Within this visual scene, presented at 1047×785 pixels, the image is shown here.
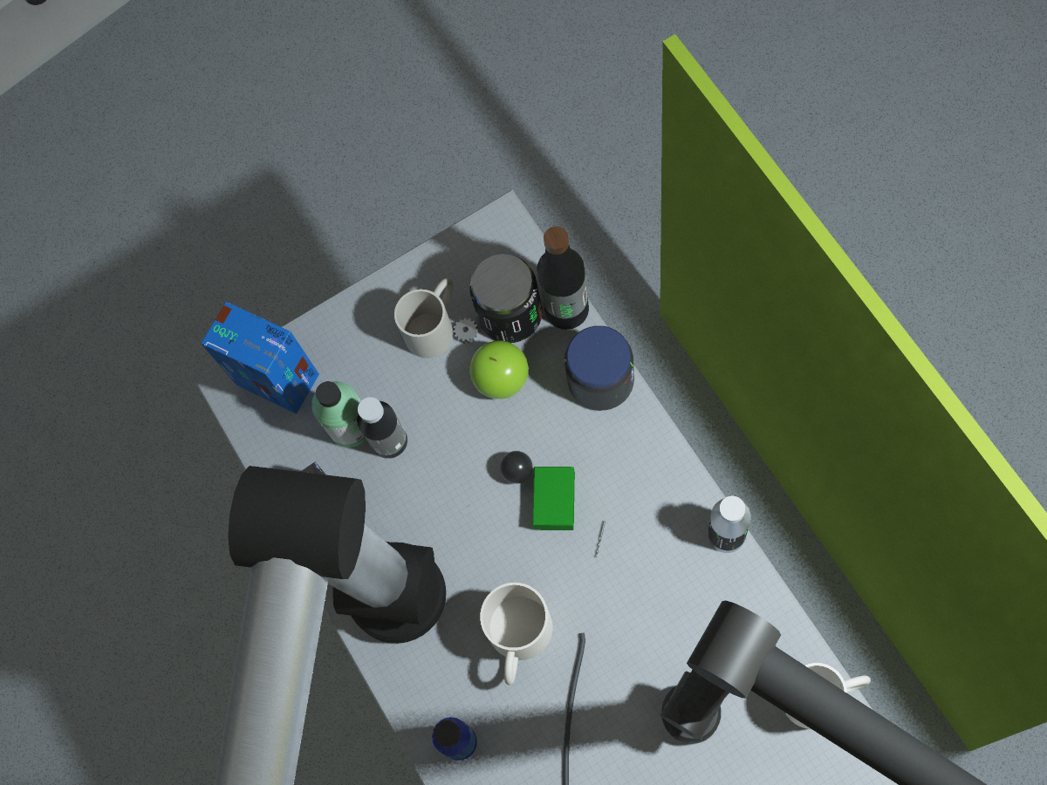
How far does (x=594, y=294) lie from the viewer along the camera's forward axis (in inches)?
113.04

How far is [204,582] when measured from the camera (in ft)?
9.027

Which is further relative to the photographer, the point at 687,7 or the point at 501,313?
the point at 687,7

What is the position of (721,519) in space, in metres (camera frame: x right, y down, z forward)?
(0.237, 0.152, 1.707)

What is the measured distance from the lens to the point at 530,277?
1833 mm

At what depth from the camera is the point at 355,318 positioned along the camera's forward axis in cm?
196.2

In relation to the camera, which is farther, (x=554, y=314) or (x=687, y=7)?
(x=687, y=7)

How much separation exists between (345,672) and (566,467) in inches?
40.00

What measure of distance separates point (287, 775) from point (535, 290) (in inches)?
29.75

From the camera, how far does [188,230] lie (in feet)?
9.831

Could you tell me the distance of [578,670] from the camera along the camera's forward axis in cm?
177.8

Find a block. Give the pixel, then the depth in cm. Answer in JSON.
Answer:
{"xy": [553, 498], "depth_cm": 182.6}

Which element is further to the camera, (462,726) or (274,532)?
(462,726)

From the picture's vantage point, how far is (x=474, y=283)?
1.838 m

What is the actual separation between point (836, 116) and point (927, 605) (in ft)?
3.739

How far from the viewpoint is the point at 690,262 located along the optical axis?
2411 mm

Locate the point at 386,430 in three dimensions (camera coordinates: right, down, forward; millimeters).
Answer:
(-173, 48, 1798)

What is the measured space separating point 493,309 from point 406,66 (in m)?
1.403
